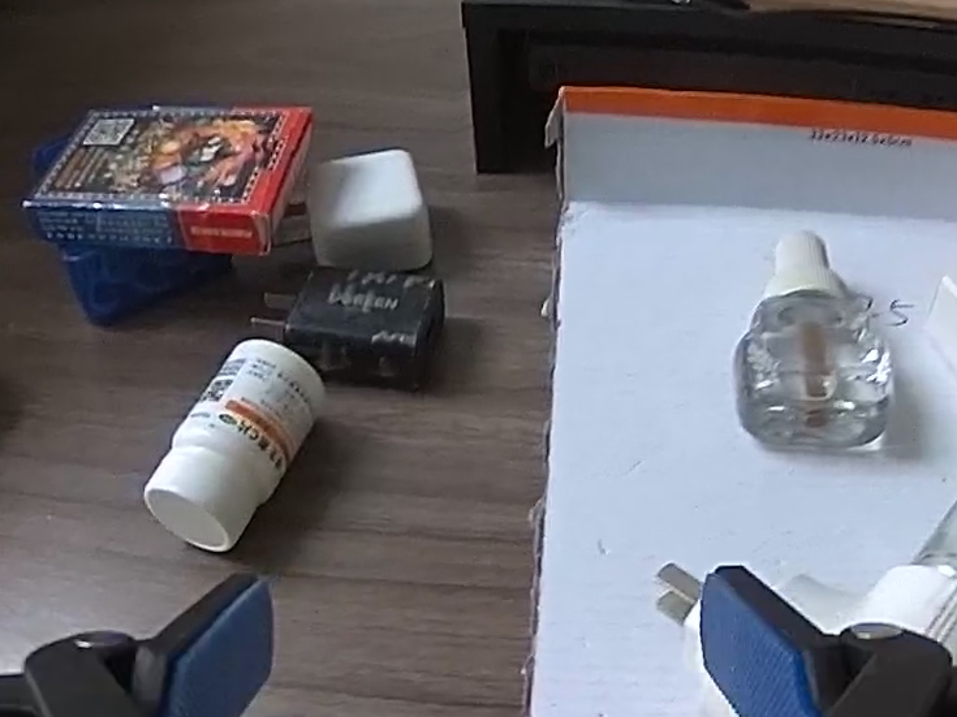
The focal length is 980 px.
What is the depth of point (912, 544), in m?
0.252
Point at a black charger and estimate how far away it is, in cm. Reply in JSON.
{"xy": [365, 323], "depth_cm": 29.5}
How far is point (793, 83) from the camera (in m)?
0.330
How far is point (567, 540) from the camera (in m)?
0.262
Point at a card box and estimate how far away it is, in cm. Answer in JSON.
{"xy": [167, 180], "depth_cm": 30.3}
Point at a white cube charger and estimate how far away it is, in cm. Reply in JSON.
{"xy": [367, 208], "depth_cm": 32.6}
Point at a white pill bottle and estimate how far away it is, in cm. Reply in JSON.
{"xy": [235, 445], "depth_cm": 25.5}
